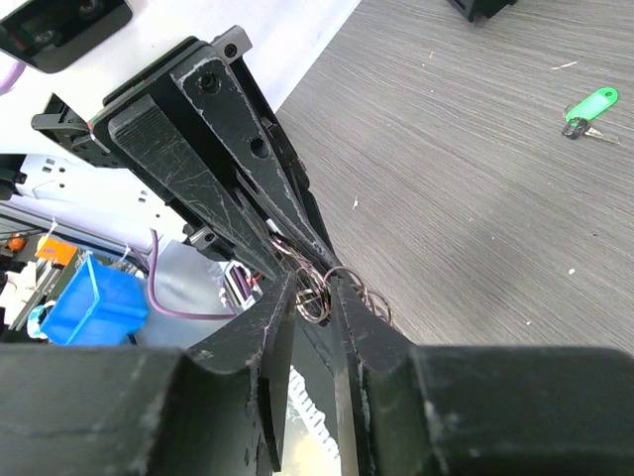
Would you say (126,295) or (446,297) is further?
(126,295)

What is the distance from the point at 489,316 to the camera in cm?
38.7

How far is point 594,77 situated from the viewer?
405mm

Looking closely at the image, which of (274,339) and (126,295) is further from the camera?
(126,295)

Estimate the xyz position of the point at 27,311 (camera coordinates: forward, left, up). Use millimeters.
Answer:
(1181, 896, -228)

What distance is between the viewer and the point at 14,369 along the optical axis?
33 mm

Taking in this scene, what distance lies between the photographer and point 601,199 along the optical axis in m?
0.362

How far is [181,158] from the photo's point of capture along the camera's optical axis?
6.26 inches

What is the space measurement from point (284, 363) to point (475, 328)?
341 mm

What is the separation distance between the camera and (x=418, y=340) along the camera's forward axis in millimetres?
424

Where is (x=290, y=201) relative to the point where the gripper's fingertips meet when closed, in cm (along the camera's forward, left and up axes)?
(2.1, 0.9, 3.4)

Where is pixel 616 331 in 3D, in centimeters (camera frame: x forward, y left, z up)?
(32.2, -25.0, -7.9)

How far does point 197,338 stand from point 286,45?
572 mm

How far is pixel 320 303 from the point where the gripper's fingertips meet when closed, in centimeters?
2.1

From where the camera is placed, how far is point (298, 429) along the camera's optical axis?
0.475m

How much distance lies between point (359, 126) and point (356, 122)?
0.041ft

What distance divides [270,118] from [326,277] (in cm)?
9.0

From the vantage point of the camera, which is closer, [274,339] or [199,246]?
[274,339]

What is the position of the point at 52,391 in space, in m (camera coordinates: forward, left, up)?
(0.032, 0.022, -0.013)

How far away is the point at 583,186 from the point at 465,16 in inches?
11.26

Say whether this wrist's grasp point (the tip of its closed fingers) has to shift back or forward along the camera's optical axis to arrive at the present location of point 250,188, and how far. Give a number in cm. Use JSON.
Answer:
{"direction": "forward", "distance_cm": 2.2}

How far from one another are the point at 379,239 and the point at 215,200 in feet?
1.175

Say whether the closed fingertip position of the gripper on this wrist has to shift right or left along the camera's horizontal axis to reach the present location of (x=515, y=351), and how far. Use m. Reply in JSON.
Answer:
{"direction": "right", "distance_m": 0.021}

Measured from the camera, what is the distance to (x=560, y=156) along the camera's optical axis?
39.9cm

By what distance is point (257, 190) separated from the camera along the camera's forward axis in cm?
17.1

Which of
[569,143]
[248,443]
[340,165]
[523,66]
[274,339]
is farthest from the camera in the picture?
[340,165]

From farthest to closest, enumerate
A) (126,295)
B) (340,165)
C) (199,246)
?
(126,295)
(340,165)
(199,246)
